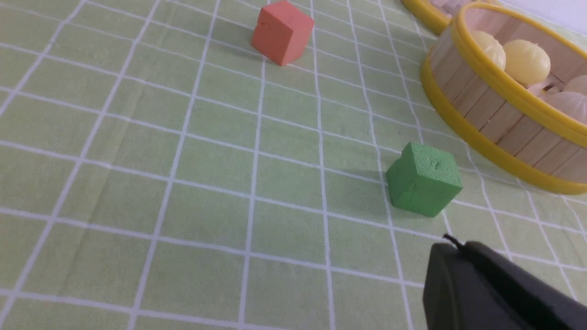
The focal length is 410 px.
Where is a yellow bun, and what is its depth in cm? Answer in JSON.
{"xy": [528, 60], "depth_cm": 43.5}
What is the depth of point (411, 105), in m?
0.39
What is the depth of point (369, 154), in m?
0.32
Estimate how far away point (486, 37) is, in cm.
39.6
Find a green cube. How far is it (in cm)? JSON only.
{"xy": [424, 184], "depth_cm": 27.2}
